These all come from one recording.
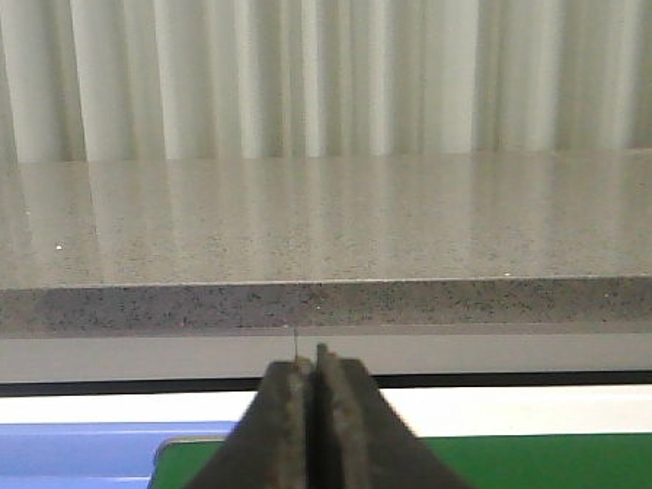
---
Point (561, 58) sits 1.043 m from the camera.
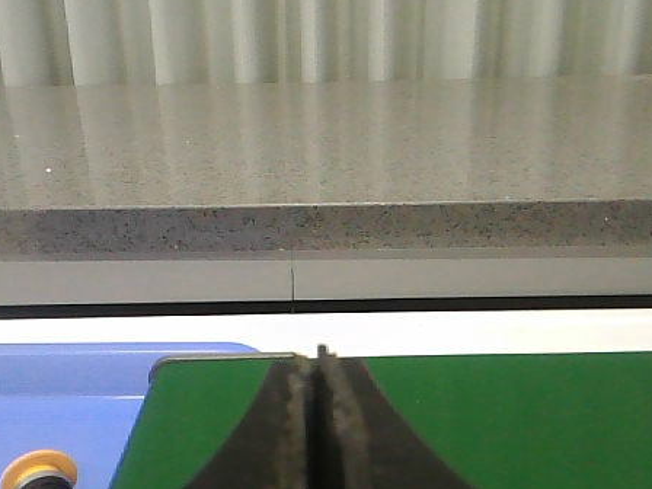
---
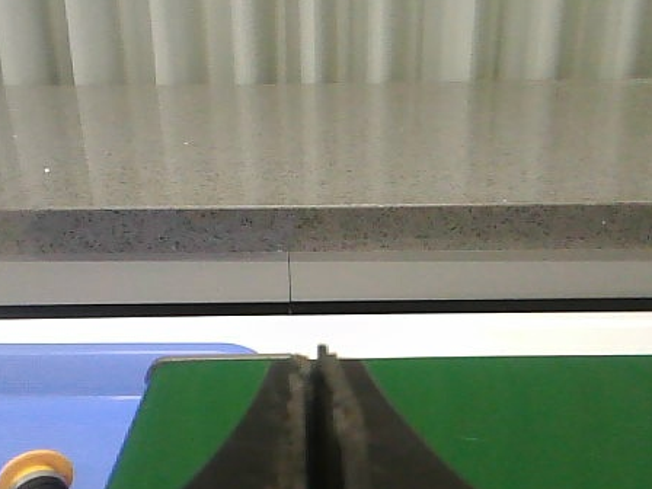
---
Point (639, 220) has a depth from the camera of 0.567 m.
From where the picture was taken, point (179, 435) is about 0.336 m away.
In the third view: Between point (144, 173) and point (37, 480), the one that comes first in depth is point (37, 480).
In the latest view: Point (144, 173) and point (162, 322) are 0.148 m apart.
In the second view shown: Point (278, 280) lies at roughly 0.595 m from the camera.
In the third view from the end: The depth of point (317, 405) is 0.118 m.
